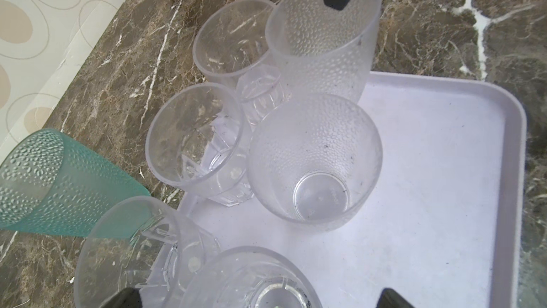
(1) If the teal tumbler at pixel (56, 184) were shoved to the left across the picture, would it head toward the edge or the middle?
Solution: the edge
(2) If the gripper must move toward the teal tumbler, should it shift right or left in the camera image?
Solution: left
